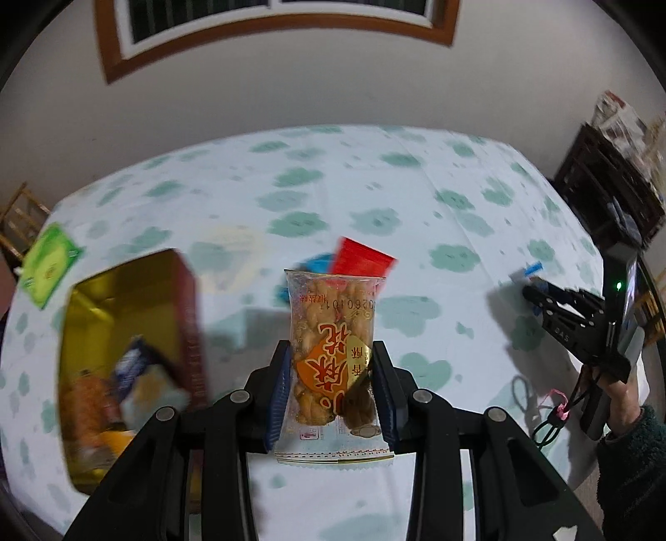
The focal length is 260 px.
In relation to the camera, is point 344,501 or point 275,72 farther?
point 275,72

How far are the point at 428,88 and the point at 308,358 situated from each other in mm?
1321

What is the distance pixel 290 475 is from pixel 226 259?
22.6 centimetres

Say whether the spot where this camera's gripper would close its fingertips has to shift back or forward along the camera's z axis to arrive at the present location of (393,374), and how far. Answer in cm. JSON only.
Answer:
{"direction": "back", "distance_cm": 4.1}

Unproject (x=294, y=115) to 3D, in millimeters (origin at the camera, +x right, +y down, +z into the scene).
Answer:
(-166, -735, 950)

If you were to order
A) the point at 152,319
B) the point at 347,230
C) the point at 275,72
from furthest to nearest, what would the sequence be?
the point at 275,72, the point at 347,230, the point at 152,319

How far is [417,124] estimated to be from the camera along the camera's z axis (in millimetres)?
1065

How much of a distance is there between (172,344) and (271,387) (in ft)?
0.630

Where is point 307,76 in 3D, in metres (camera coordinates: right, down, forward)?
(-0.101, -0.849, 0.804)

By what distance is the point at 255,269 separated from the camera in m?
0.263

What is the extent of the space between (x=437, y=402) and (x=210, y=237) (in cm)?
29.6

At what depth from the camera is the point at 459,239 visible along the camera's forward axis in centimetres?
29.9

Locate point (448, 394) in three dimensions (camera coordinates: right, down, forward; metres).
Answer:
(0.106, 0.101, 0.199)

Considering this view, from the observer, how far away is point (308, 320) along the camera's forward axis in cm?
11.0

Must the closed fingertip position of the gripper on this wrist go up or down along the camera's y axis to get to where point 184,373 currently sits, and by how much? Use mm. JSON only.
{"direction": "down", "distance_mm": 32}

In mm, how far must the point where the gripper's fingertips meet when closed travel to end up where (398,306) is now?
133

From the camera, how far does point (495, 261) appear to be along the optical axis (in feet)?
0.929

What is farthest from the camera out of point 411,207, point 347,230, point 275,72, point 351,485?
point 275,72

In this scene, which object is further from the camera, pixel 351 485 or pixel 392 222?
pixel 392 222

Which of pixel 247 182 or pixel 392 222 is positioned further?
pixel 247 182

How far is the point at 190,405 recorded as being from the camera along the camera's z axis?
0.150 meters

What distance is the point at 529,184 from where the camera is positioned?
1.328 feet

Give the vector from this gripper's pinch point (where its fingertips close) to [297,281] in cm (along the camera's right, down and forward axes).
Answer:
(-1.6, -3.5, -1.3)

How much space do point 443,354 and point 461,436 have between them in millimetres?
173

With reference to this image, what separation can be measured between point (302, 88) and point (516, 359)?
3.755 feet

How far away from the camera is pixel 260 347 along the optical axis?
219 millimetres

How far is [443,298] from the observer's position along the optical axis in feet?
0.827
